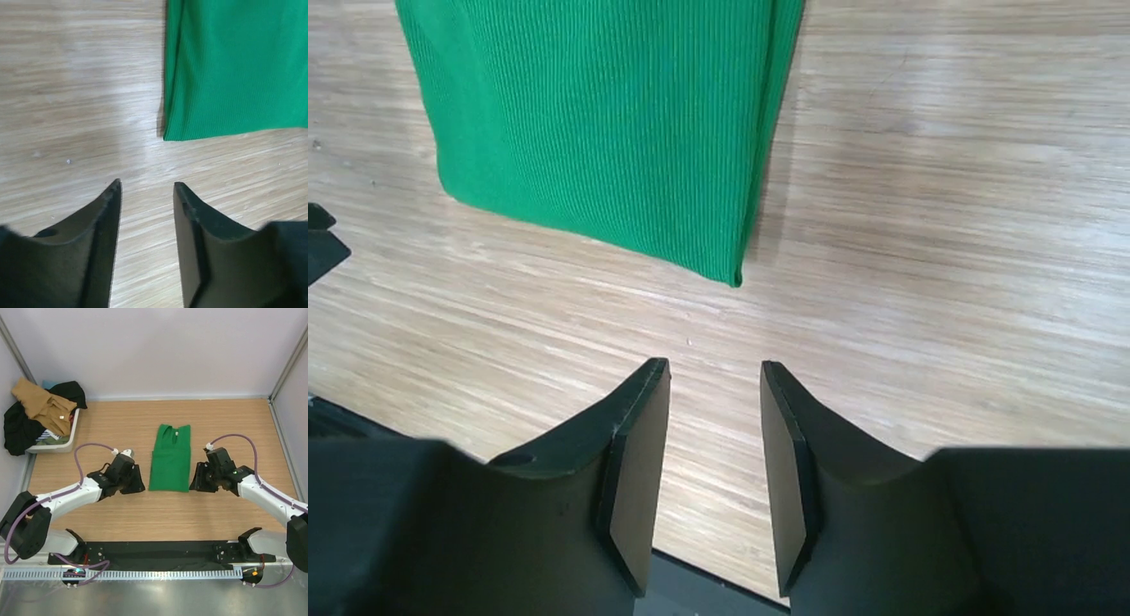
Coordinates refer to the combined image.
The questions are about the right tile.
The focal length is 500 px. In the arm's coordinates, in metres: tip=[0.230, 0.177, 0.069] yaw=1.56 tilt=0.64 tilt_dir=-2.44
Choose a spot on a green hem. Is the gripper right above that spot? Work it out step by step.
Green hem: pixel (604, 116)
Where the gripper would land: (780, 300)
Offset right in the image ≈ -0.057 m
Offset up in the image ≈ 0.067 m
Image right, in the arm's axes = (cos(yaw), sin(yaw)) = (cos(1.56), sin(1.56)) = (0.011, 1.000)
Image up, in the arm's axes = (-sin(yaw), cos(yaw)) = (-1.000, 0.011)
Move = offset right × image right + offset up × image up = -0.057 × (0.011, 1.000) + 0.067 × (-1.000, 0.011) = (-0.068, -0.056) m
New position = tip + move = (0.230, 0.177) + (-0.068, -0.056) = (0.162, 0.121) m
Length of the move = √((-0.068)² + (-0.056)²) = 0.088 m
Lined up (within 0.02 m)? 0.088 ≥ 0.02, so no
